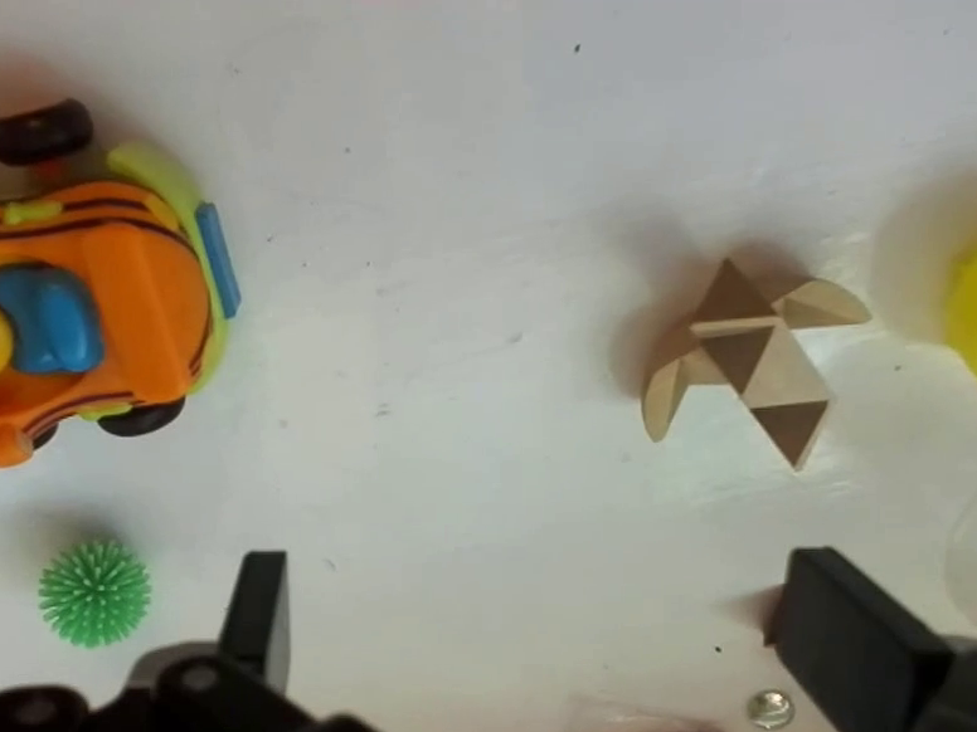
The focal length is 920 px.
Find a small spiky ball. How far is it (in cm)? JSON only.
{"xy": [95, 595], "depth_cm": 32.3}
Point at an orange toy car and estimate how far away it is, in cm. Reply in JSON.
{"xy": [20, 321], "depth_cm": 25.3}
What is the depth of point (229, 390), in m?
0.315
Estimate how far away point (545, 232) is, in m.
0.291
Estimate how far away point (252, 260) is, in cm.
29.3
